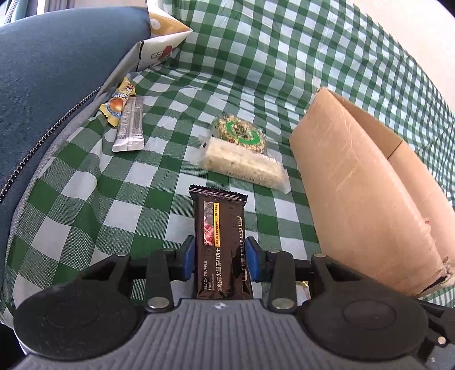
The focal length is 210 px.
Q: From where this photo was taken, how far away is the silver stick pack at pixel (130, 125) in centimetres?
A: About 26.3cm.
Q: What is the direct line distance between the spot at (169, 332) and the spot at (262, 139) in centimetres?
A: About 31.1cm.
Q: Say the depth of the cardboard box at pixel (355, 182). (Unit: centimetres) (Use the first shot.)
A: About 20.5cm.
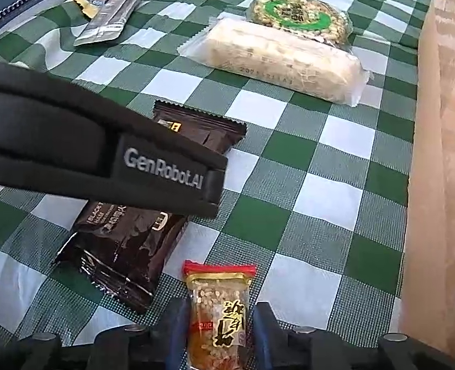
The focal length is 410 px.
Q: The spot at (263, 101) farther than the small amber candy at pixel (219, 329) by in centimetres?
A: About 15.8cm.
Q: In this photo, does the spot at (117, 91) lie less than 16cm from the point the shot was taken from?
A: No.
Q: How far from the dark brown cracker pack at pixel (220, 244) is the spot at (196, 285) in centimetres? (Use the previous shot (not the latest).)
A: About 3.4cm.
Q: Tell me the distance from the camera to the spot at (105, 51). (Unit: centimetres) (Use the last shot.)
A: About 31.6cm.
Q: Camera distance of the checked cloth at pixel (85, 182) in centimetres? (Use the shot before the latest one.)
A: About 17.3cm.
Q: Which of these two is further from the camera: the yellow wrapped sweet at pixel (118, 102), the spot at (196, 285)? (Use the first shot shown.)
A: The yellow wrapped sweet at pixel (118, 102).
